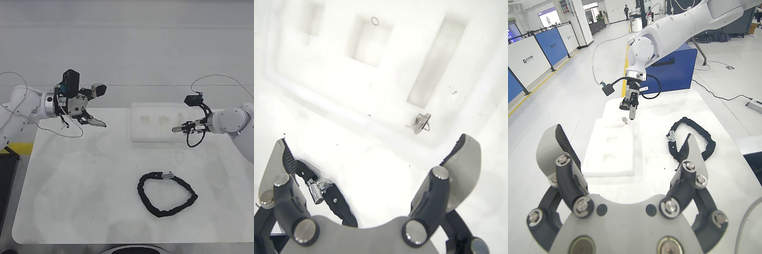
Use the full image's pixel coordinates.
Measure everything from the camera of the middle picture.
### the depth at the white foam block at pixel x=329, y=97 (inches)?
7.7in

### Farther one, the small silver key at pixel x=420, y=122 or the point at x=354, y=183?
the point at x=354, y=183

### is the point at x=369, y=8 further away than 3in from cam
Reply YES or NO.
YES

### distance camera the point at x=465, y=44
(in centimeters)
14.7cm

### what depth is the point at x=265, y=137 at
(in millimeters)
312mm

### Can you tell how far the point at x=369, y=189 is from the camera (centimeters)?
25.9cm

